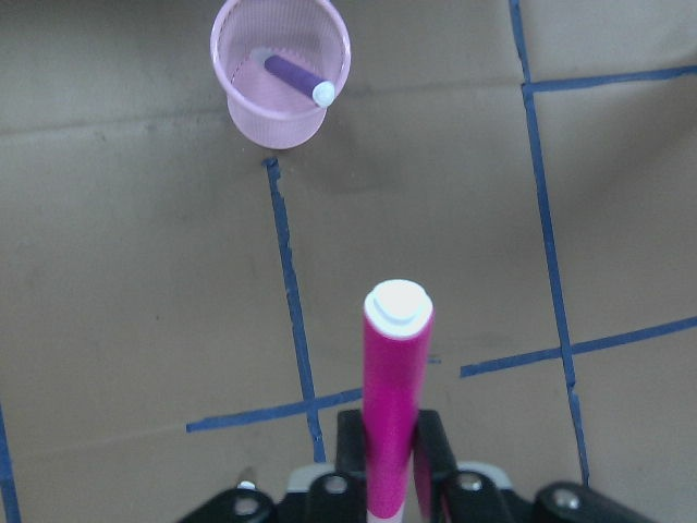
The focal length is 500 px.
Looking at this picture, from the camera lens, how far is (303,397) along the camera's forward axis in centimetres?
42.4

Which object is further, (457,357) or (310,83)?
(457,357)

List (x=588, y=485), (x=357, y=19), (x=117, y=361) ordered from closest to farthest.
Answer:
(x=117, y=361), (x=357, y=19), (x=588, y=485)

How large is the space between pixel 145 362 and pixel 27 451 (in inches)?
4.32

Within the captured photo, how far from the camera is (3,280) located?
387 millimetres

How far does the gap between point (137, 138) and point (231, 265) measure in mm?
126

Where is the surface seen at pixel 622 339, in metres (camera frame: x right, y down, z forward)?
(0.253, 0.077, 0.475)

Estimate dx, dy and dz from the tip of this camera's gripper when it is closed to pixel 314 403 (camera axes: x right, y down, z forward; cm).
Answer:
(-4.5, 6.3, 26.6)

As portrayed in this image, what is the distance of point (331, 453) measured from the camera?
1.400 ft

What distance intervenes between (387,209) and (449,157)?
0.243ft

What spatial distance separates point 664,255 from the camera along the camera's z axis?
1.586ft

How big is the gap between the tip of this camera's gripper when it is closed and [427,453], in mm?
29

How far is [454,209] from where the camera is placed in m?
0.449

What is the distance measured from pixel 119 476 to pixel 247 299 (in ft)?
0.564

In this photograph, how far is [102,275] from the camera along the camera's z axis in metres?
0.399

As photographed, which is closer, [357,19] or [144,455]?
[144,455]

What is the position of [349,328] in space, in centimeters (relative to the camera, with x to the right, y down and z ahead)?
(-0.5, 6.0, 43.1)

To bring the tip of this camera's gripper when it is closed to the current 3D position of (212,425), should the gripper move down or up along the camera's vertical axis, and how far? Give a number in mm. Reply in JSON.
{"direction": "down", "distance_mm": 77}

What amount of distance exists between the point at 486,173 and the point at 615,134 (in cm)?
13.7

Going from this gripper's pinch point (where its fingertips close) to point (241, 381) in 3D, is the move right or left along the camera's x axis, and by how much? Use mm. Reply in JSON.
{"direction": "left", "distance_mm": 105}

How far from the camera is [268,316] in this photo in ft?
1.378

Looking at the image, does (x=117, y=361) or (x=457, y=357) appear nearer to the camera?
(x=117, y=361)

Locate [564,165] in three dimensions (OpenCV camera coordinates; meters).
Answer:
(0.195, -0.086, 0.467)

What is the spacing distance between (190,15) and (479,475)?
0.420 meters

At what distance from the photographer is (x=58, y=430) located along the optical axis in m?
0.391

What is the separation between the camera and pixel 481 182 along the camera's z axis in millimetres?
453

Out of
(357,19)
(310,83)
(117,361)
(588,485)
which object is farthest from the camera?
(588,485)
